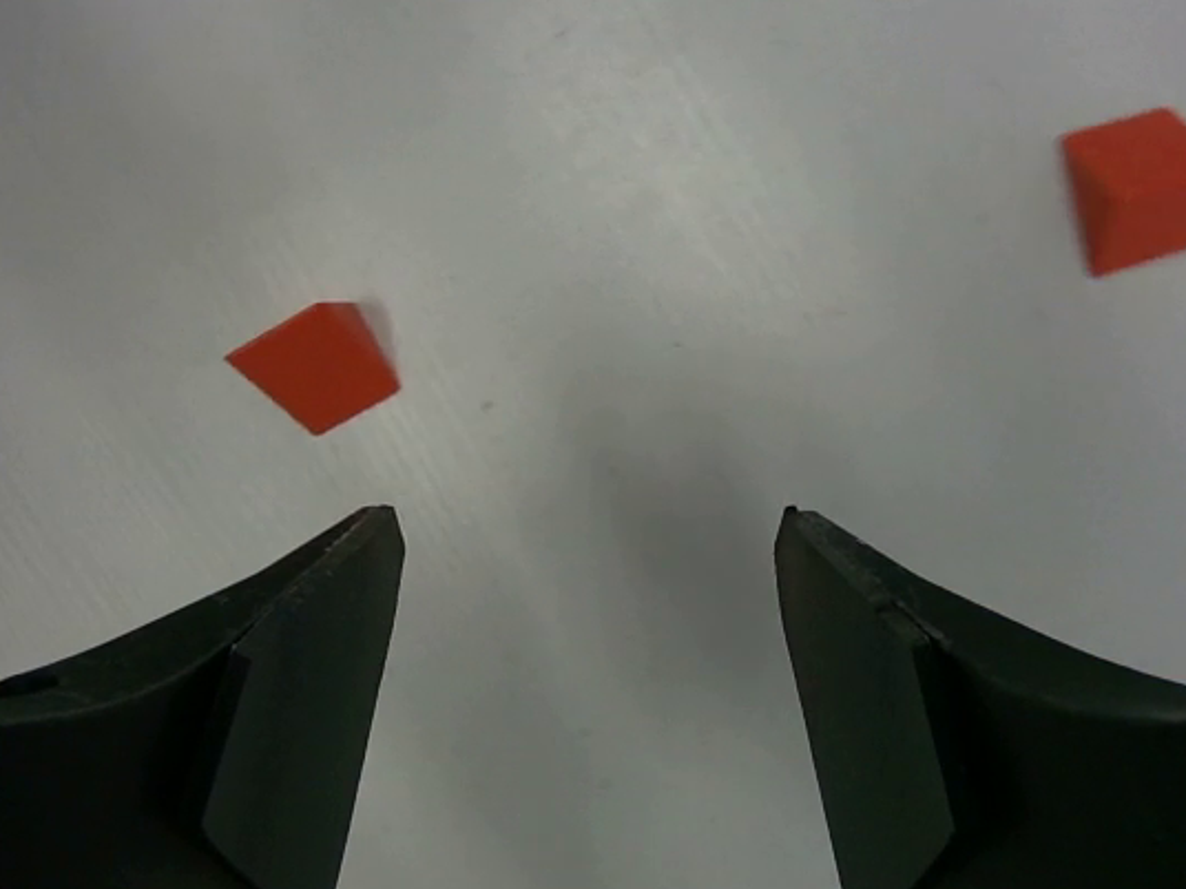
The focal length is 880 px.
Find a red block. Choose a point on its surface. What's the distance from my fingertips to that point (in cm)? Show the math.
Where the fingertips would meet: at (583, 527), depth ≈ 14.9 cm
Red block: at (321, 365), depth ≈ 23.8 cm
Ahead = object depth - fingertip depth = 23.8 - 14.9 = 8.9 cm
Right of the fingertips ≈ -7.1 cm
Down from the fingertips ≈ -3.2 cm
Distance = sqrt(ahead^2 + right^2 + down^2) = sqrt(8.9^2 + (-7.1)^2 + (-3.2)^2) = 11.8 cm
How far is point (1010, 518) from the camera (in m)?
0.240
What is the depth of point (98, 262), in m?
0.244
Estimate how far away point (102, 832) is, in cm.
6.2
